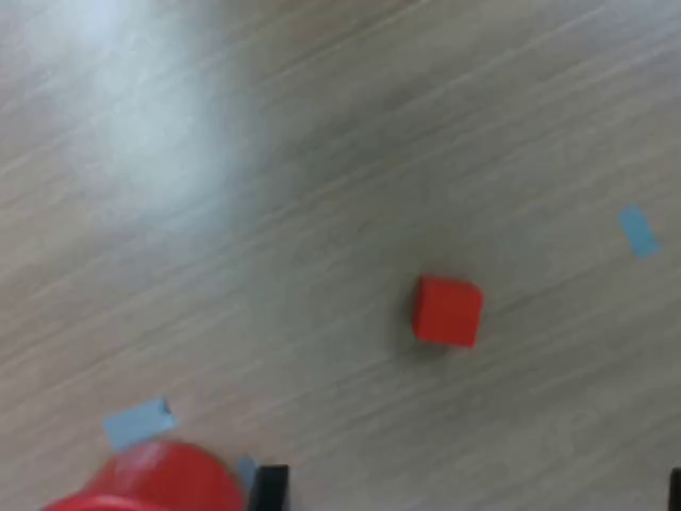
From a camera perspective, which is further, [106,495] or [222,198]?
[222,198]

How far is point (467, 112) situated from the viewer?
298 millimetres

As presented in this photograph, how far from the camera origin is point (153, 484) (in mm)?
266

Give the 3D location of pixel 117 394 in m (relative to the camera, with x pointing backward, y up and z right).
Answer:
(-0.319, -0.067, -0.108)

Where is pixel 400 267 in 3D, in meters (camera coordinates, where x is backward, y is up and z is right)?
(-0.308, -0.005, 0.029)

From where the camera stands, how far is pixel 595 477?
0.32 meters

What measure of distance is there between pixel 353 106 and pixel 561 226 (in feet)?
0.36

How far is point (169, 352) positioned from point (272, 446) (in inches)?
2.68

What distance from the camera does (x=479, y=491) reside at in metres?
0.32

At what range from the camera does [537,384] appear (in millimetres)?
312

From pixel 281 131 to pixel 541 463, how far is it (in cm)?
20.2

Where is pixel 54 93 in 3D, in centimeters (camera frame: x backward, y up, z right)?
(-30.2, 7.6, -13.1)

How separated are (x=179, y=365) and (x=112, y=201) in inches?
3.32

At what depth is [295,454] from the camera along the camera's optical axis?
320 millimetres

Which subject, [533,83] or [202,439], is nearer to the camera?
[533,83]

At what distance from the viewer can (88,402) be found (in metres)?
0.32

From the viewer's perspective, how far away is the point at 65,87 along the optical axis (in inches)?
11.89

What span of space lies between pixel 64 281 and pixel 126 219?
0.04 metres

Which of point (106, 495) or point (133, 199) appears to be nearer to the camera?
point (106, 495)

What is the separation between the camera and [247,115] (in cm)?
30.1

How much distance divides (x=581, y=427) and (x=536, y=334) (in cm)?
5.0
